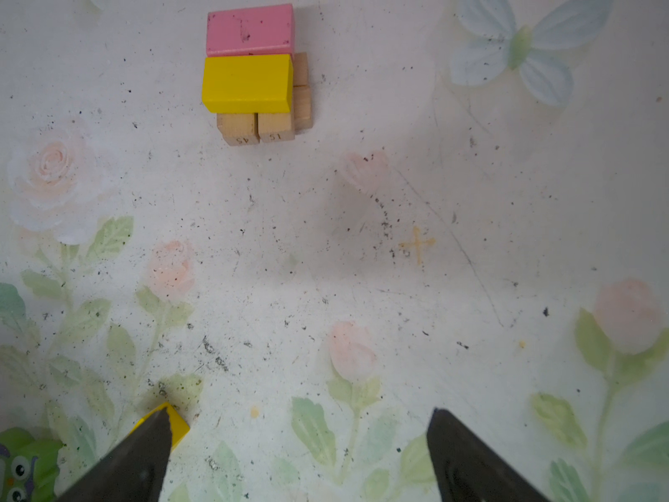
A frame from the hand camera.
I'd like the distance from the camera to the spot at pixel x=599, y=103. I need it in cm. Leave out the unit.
22.9
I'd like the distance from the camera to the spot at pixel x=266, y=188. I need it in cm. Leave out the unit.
22.6
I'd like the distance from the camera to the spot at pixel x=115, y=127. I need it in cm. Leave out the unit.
23.4
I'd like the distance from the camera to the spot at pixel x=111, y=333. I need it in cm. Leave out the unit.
21.5
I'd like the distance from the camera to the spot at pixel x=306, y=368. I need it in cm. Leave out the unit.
21.1
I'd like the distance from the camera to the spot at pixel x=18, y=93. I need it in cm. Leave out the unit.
24.0
